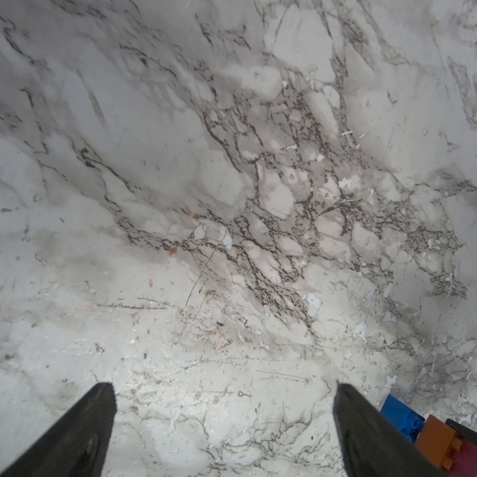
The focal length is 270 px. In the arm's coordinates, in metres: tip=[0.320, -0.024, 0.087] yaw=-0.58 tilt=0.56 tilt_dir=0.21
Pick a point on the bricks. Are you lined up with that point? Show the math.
Bricks: at (438, 445)
Where the gripper would land: (170, 321)
Gap right in the image ≈ 0.199 m
Gap up in the image ≈ -0.106 m
Image right, in the arm's axes = (cos(yaw), sin(yaw)) = (cos(-0.58), sin(-0.58)) = (0.836, -0.548)
Image up, in the arm's axes = (-sin(yaw), cos(yaw)) = (0.548, 0.836)
Move = gap right × image right + gap up × image up = 0.199 × (0.836, -0.548) + (-0.106) × (0.548, 0.836) = (0.108, -0.198) m
Target = tip + move = (0.320, -0.024) + (0.108, -0.198) = (0.428, -0.222) m
Distance to move = √(0.108² + (-0.198)²) = 0.226 m
Lined up (within 0.02 m)? 0.226 ≥ 0.02, so no
